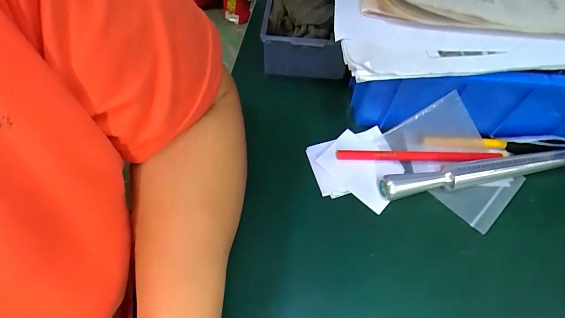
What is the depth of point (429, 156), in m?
0.292
